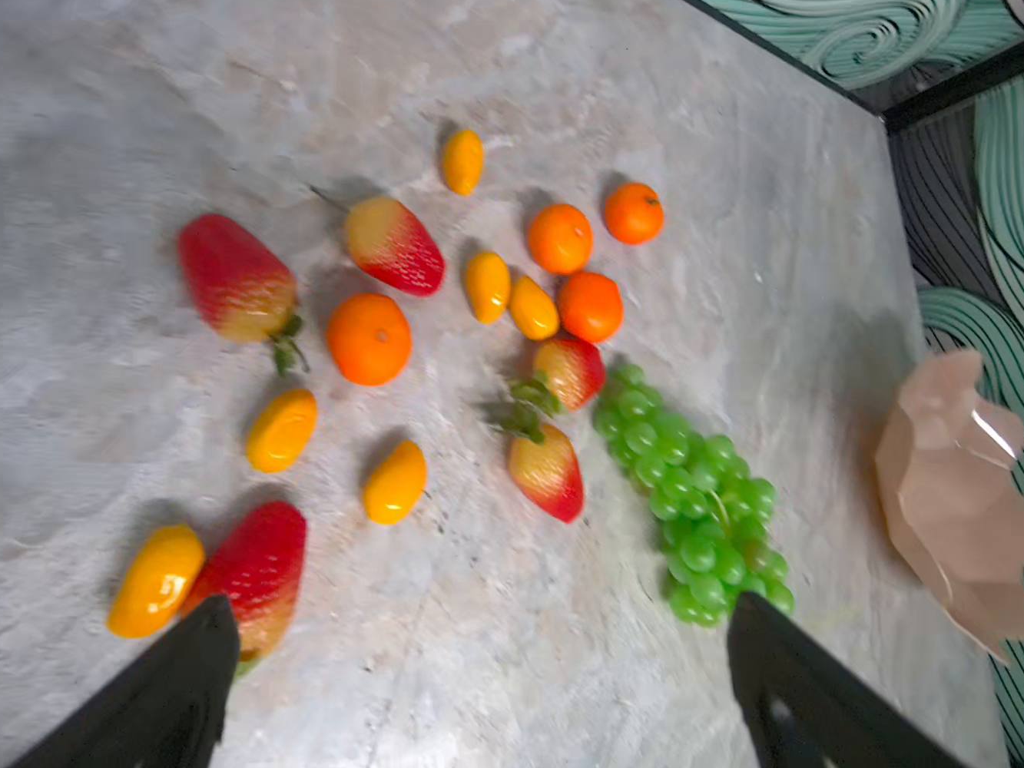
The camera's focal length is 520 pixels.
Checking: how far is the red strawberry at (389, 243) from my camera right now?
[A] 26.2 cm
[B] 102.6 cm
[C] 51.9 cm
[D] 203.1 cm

A

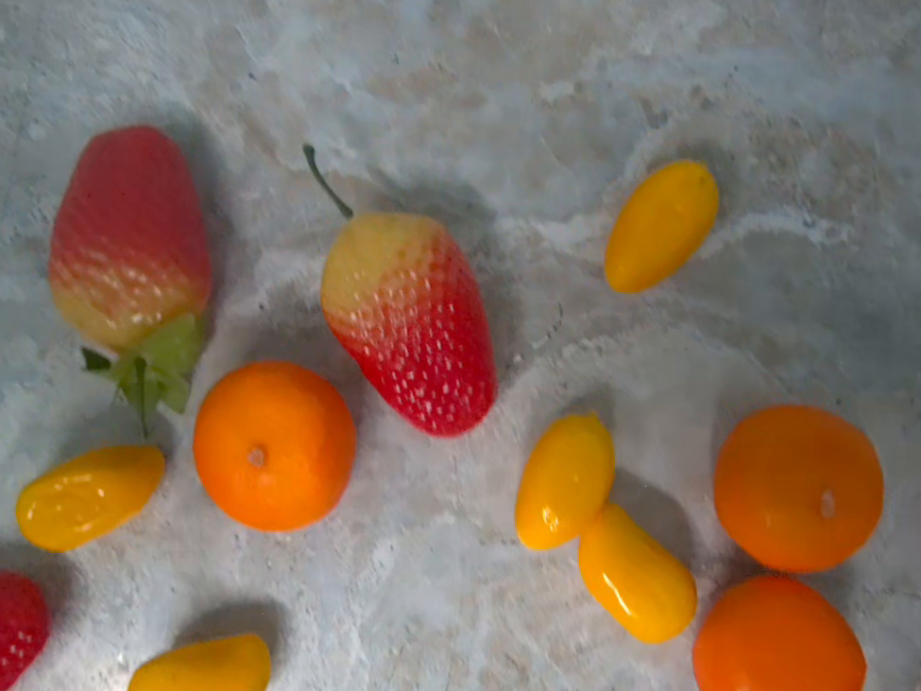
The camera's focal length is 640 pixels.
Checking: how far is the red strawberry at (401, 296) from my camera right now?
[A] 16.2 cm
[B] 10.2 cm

A

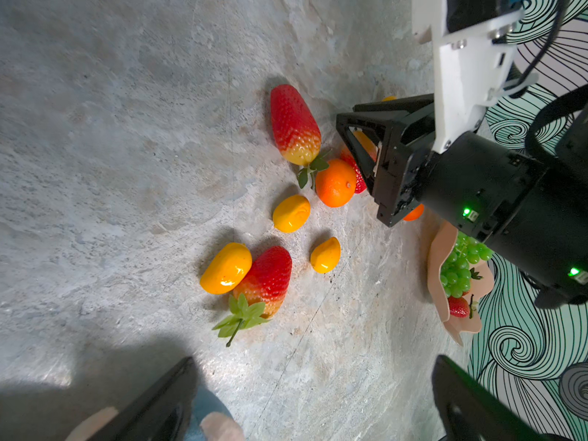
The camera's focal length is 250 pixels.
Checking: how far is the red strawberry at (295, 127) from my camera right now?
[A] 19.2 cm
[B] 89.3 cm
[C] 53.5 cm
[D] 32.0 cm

A

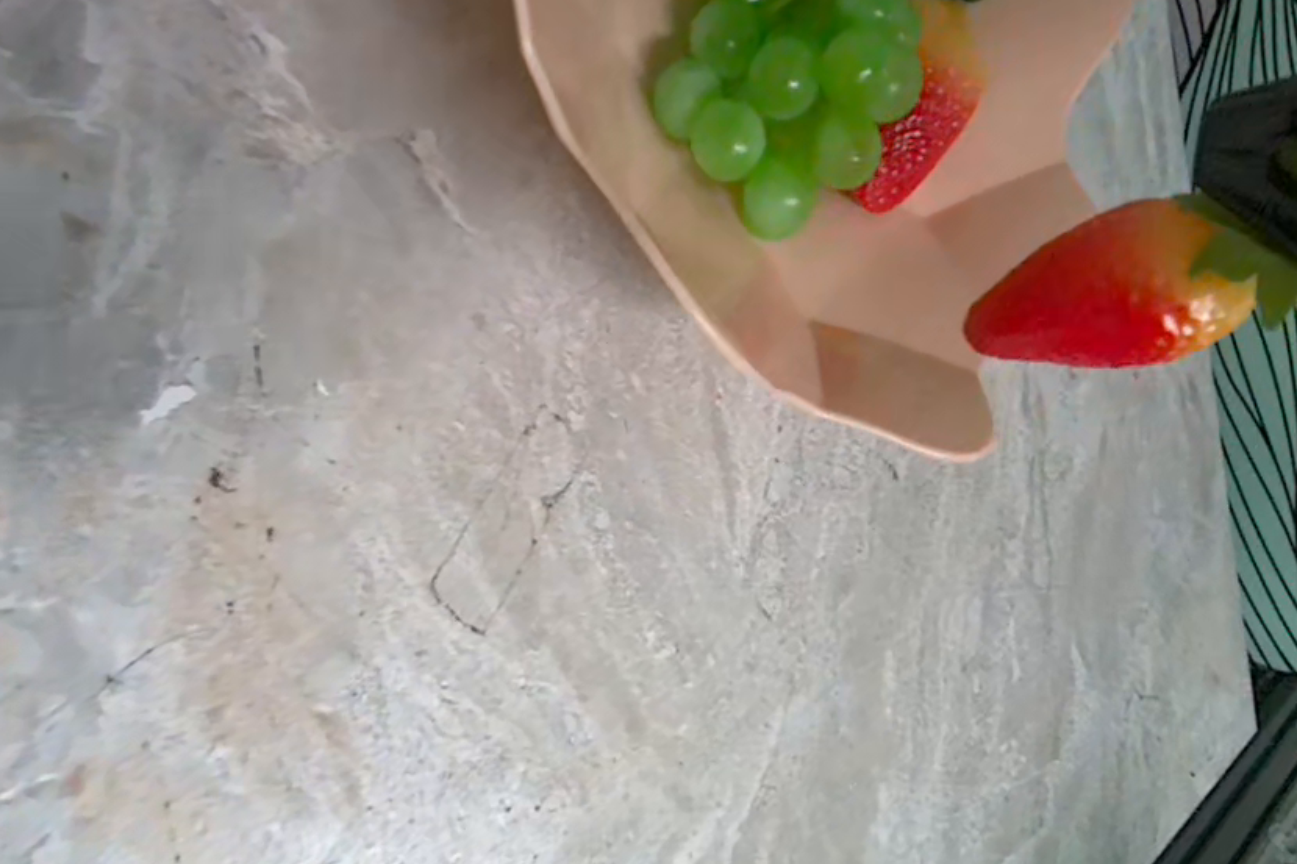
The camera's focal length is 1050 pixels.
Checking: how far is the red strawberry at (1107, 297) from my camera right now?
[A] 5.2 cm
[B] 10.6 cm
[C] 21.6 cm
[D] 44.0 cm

C

